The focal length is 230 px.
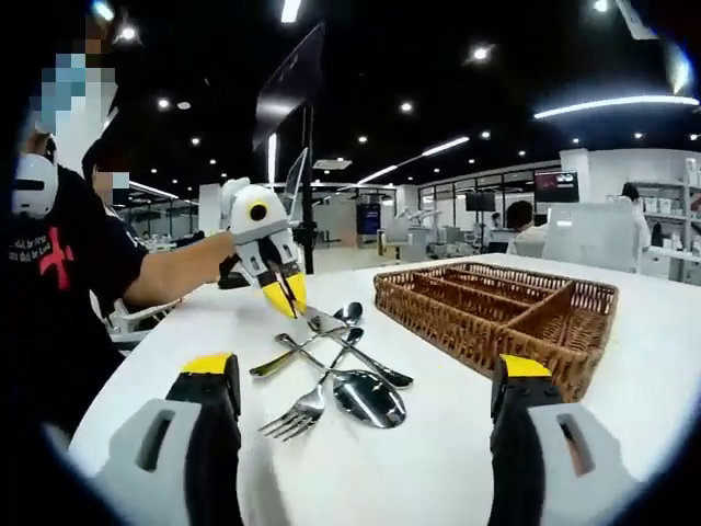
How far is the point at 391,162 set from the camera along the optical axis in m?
5.293

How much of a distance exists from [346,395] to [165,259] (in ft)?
1.332

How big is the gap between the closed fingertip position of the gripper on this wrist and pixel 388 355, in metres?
0.135

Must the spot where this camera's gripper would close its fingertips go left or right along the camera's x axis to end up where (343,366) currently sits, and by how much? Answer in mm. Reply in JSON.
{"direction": "left", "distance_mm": 32}

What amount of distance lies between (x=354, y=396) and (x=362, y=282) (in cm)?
42.1

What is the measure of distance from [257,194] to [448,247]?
199.65 inches

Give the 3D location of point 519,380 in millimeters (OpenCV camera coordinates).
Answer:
(66, 53, 70)

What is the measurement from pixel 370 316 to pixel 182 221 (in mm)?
6660

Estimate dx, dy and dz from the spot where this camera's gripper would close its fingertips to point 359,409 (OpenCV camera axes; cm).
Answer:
(-1.4, 6.2, 2.1)

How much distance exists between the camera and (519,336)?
0.143 meters

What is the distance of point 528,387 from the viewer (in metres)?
0.064

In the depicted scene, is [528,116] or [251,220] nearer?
[251,220]

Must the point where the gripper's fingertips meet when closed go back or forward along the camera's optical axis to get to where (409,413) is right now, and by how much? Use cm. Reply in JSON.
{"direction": "forward", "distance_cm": 2.3}

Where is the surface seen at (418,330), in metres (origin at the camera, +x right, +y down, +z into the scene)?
(0.070, 0.093, 0.273)

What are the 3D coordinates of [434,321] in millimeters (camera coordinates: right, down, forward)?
(80, 74, 244)

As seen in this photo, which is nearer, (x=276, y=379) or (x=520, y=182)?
(x=276, y=379)

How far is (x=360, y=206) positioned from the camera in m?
5.572

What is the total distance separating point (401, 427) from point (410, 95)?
3705 millimetres

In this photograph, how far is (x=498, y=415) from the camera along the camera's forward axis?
6.4cm

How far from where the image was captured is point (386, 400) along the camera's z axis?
155mm

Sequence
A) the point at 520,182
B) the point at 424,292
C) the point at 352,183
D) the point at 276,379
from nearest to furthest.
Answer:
the point at 276,379 < the point at 424,292 < the point at 520,182 < the point at 352,183

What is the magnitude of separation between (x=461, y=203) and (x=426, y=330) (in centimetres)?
563.4

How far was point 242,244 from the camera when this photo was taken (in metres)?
0.275

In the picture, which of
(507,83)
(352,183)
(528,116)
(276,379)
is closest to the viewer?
(276,379)

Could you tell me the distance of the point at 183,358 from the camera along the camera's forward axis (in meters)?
0.191

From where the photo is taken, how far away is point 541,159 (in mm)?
3836

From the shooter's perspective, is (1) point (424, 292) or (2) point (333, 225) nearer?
(1) point (424, 292)
